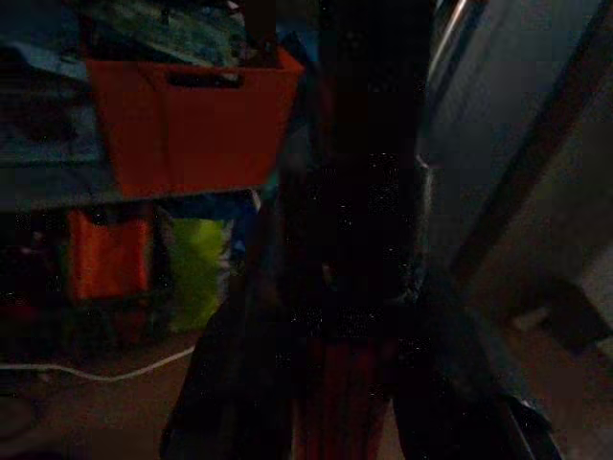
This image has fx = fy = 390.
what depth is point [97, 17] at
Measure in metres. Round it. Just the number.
0.53

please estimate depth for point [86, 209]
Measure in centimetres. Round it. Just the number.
63

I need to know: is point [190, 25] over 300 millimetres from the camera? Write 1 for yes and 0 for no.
1

